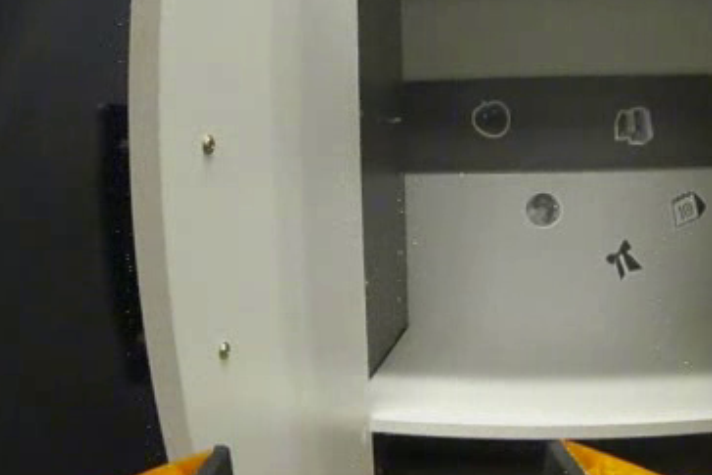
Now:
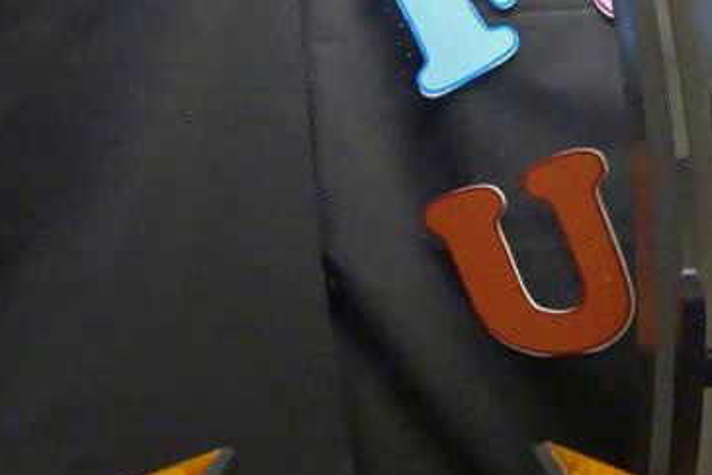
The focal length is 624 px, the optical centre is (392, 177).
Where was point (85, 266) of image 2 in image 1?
out of view
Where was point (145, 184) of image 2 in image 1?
[13, 99]
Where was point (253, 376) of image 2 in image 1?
[100, 265]
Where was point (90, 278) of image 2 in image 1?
out of view
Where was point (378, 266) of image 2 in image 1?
hidden
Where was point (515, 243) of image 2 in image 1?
hidden
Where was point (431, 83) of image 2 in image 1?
hidden
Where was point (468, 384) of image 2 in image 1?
hidden
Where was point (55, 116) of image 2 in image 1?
out of view
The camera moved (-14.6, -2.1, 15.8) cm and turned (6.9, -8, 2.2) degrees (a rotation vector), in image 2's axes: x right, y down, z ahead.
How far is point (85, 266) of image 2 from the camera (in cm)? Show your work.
Match in image 1: out of view, so can't triangulate
Depth by eye ≈ 64.9 cm
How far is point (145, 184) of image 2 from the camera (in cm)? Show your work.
Match in image 1: (13, 99)
Lens distortion: too large to triangulate
Depth by eye ≈ 74.0 cm
